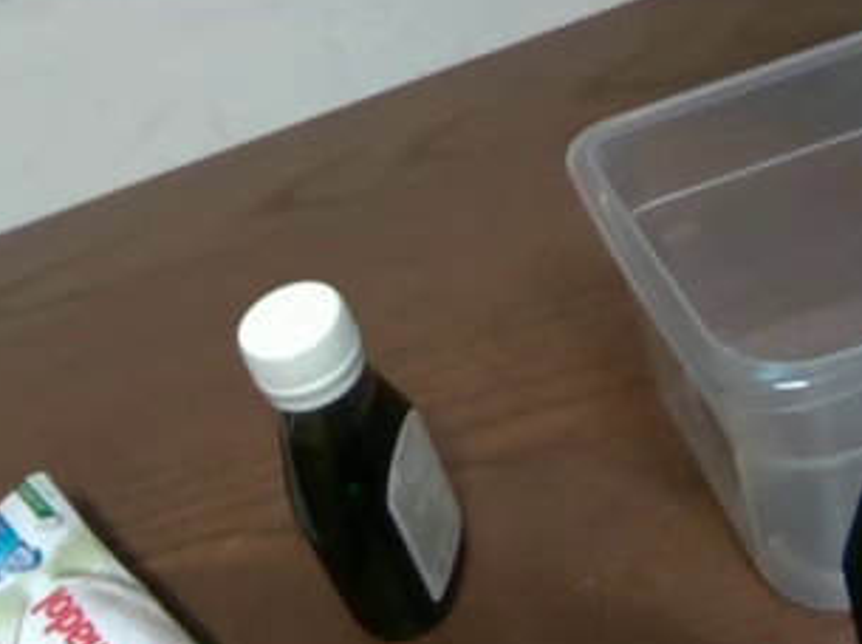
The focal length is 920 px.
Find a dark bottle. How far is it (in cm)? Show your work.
Position in the image: (374, 507)
Endpoints: (288, 488), (426, 429)
Span in the image = √((426 - 288)² + (488 - 429)²) = 150 px
Real span ≈ 4.4 cm
Depth = focal length × real span / span in the image = 920 × 4.4 / 150 = 27.0 cm
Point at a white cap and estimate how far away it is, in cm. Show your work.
Position in the image: (300, 331)
Endpoints: (274, 291), (330, 402)
Span in the image = √((330 - 274)² + (402 - 291)²) = 124 px
Real span ≈ 3.3 cm
Depth = focal length × real span / span in the image = 920 × 3.3 / 124 = 24.5 cm
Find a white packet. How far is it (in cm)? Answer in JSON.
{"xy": [86, 639], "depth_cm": 27.6}
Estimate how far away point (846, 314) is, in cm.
33.1
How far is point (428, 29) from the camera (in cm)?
60.5
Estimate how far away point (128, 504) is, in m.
0.37
